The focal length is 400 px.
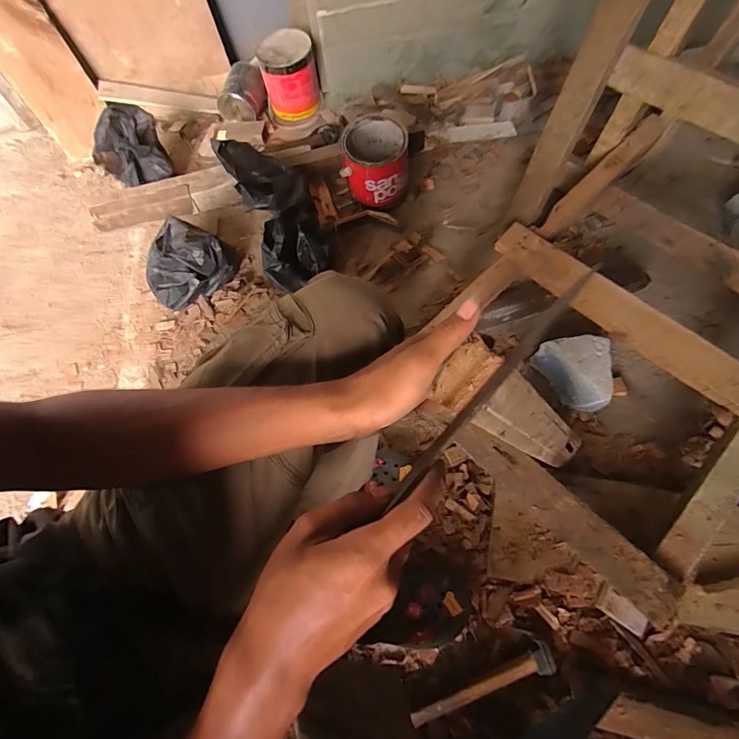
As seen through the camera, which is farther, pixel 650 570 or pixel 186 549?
pixel 650 570

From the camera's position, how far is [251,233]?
39.94 inches

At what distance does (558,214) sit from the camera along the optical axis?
732mm

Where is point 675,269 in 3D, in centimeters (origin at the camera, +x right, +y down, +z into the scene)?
(65.6, -21.7, 86.0)

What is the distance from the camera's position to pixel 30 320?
1.000 m

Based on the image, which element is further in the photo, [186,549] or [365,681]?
[365,681]

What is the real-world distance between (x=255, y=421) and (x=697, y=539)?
63.2 cm

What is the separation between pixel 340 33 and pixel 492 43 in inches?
16.82

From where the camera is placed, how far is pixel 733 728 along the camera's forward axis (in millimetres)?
547

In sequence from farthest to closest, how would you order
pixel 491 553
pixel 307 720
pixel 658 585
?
pixel 491 553 → pixel 658 585 → pixel 307 720

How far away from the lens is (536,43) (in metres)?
1.168

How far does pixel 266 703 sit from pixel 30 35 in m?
1.473

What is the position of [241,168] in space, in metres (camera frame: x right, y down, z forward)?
(-0.281, -0.443, 0.876)

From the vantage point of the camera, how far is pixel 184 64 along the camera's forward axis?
1.126 m

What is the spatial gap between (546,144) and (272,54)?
82.7 cm

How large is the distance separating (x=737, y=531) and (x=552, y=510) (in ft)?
1.053

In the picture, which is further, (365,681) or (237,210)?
(237,210)

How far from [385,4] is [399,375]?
129.4 cm

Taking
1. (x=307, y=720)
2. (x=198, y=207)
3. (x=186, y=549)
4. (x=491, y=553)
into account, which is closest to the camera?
(x=186, y=549)

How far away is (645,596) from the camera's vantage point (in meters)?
0.545

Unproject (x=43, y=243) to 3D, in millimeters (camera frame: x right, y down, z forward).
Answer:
(-898, -347, 1101)

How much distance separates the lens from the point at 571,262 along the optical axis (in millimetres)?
686

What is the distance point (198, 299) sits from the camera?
0.916 metres
